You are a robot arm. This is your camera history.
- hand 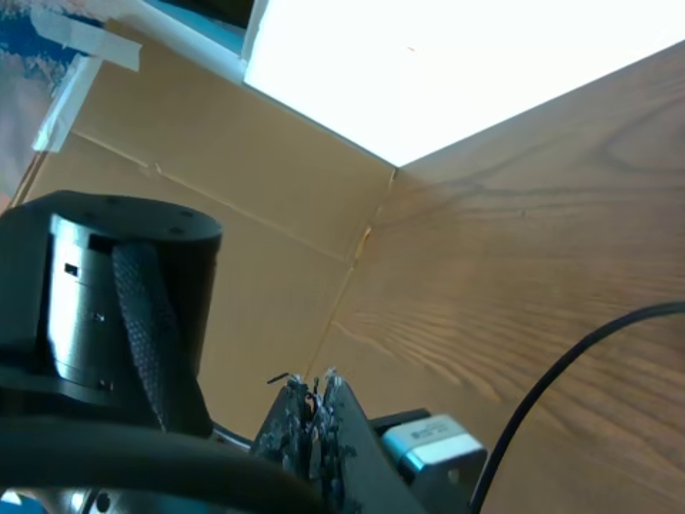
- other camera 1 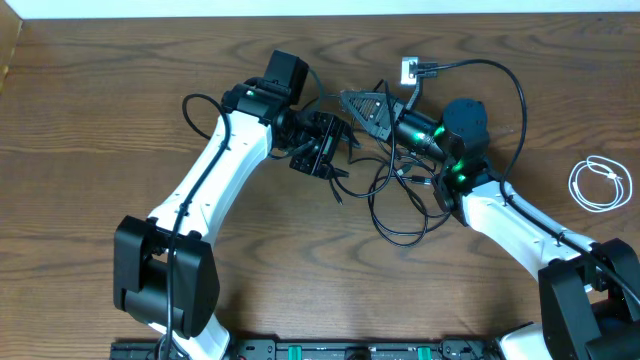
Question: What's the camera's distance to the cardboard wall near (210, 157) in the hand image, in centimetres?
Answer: About 83.1 cm from the camera.

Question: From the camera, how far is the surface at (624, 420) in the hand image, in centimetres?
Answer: The camera is 31.7 cm from the surface at (624, 420) in the hand image.

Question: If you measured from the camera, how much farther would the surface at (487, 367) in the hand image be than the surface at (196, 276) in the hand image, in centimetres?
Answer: The surface at (487, 367) in the hand image sits 31.2 cm further back.

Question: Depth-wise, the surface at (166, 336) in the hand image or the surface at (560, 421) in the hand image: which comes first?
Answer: It looks like the surface at (166, 336) in the hand image is nearer.

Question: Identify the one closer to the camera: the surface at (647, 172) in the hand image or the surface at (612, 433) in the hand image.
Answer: The surface at (612, 433) in the hand image.

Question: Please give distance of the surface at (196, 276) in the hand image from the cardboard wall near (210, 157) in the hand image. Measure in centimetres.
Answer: It comes to 74.0 cm.

